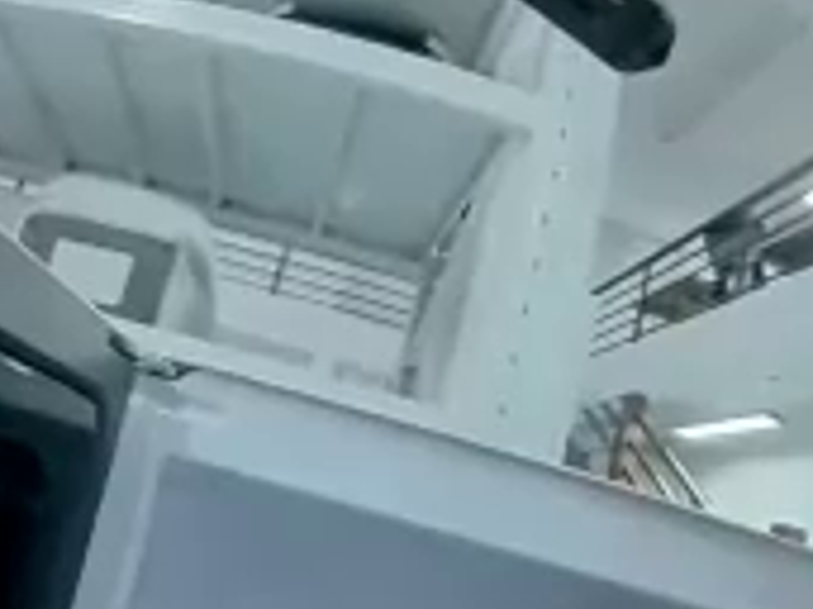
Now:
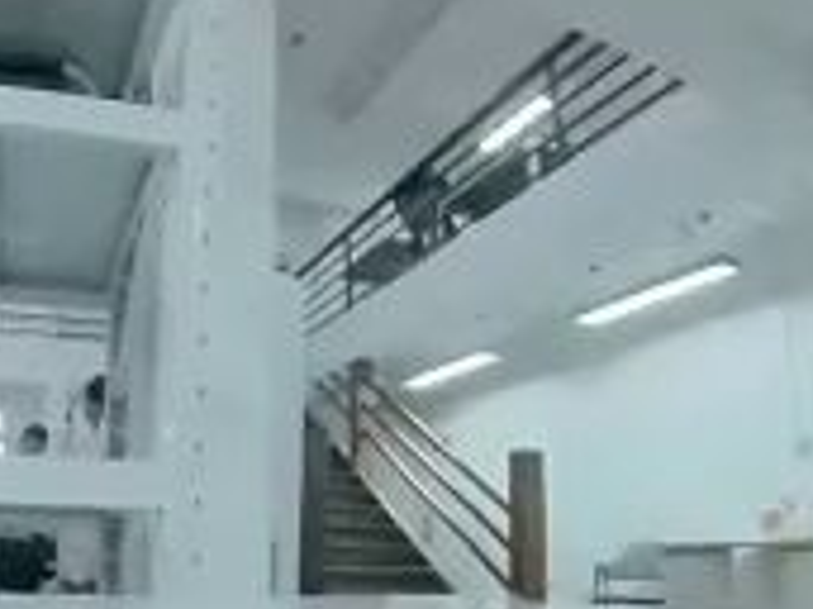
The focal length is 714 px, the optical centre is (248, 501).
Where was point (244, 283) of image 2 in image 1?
[562, 279]
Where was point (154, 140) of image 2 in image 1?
[510, 118]
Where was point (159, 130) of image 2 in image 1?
[516, 110]
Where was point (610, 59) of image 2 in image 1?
out of view
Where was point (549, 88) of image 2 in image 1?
out of view
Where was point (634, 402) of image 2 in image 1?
out of view
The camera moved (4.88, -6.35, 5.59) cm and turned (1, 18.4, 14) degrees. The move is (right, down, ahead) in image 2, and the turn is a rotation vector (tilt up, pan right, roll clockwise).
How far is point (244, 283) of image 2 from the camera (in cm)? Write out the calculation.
Match in image 1: (562, 279)
Lens distortion: too large to triangulate
Depth: about 125.7 cm
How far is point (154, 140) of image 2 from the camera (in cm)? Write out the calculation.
Match in image 1: (510, 118)
Lens distortion: too large to triangulate
Depth: about 76.4 cm
